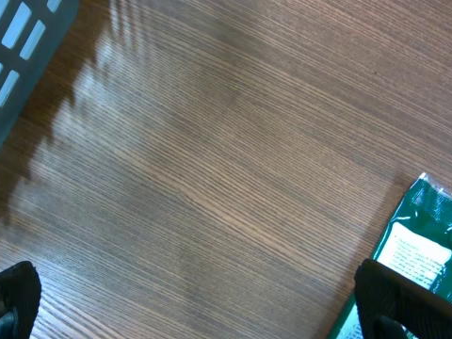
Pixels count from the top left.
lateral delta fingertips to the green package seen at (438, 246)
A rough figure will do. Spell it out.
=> right: one hundred ninety-nine millimetres
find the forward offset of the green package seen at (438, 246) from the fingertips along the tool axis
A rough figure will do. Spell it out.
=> one hundred twenty-eight millimetres
